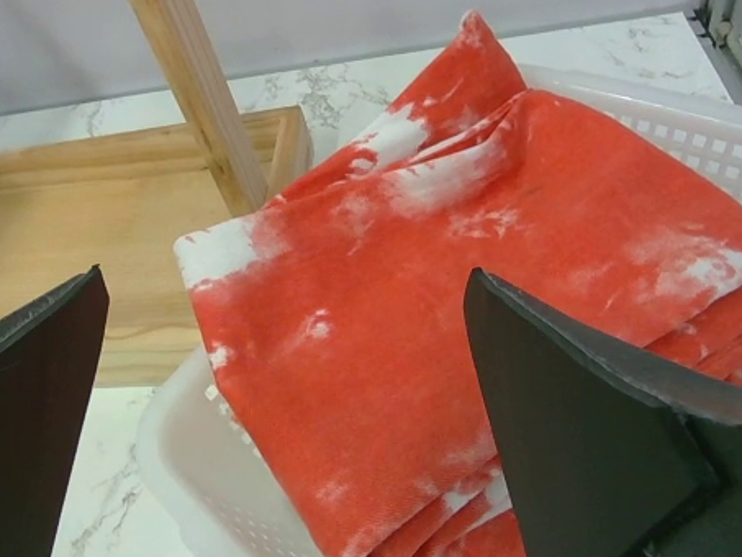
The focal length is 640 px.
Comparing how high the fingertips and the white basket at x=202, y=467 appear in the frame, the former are higher.
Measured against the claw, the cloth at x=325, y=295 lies right.
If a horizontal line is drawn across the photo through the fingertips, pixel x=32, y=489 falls below it.
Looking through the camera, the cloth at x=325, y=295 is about 13 in away.
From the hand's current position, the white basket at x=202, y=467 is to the left.
